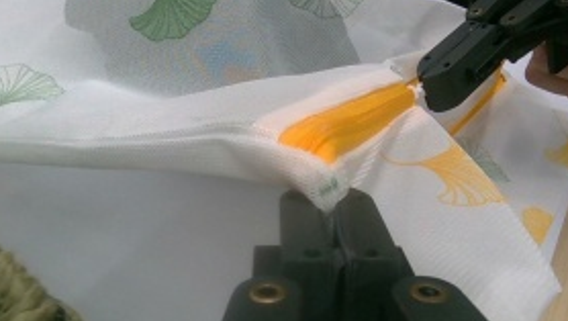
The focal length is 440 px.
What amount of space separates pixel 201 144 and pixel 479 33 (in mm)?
156

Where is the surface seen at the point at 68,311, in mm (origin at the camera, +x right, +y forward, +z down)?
(-33, 66, 23)

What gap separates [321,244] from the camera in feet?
0.278

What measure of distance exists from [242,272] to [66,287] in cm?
7.8

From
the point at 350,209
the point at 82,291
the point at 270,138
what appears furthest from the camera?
the point at 82,291

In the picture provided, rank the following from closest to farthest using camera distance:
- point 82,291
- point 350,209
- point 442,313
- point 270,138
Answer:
point 442,313 → point 350,209 → point 270,138 → point 82,291

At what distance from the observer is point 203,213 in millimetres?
231

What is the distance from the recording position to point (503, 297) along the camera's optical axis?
0.382 ft

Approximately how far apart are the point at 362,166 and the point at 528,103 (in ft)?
0.999

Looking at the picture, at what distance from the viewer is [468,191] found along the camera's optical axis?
14.8 centimetres

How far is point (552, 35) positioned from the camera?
209 millimetres

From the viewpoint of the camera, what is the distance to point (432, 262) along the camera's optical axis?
0.415 feet

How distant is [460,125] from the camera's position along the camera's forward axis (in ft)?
1.117

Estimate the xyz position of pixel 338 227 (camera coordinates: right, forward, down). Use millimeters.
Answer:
(11, 91, 14)

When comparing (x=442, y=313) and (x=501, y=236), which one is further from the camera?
(x=501, y=236)

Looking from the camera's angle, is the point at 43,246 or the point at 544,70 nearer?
the point at 43,246

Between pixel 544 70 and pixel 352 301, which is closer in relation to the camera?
pixel 352 301

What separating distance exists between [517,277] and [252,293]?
87mm

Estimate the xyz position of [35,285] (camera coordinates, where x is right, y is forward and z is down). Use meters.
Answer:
(-0.037, 0.064, 0.019)

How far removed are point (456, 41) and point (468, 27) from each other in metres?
0.012

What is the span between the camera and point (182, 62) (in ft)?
0.870

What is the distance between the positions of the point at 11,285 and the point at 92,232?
0.514 ft

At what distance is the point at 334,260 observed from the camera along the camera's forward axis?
80mm
